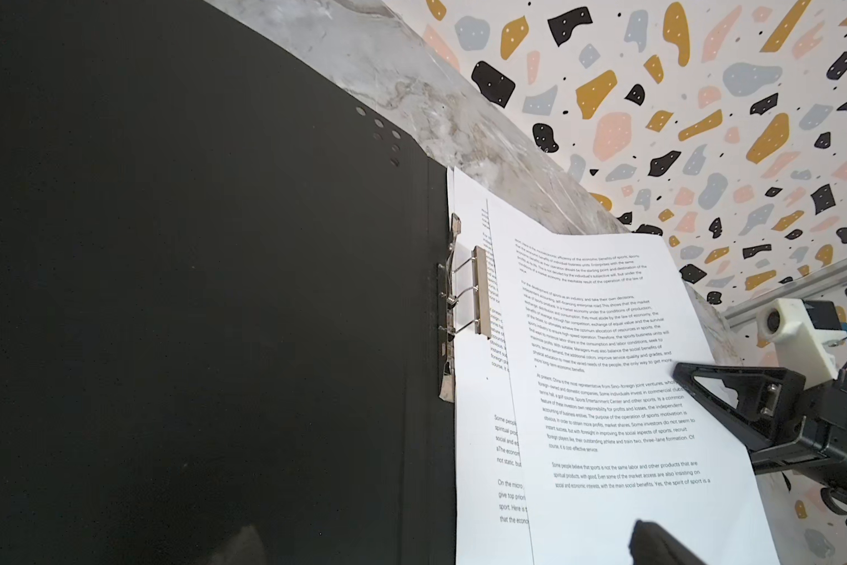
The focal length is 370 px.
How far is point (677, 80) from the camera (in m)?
0.45
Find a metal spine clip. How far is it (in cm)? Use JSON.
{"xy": [479, 258], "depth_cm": 27.2}
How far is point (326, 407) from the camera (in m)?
0.18
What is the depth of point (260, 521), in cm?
14.4
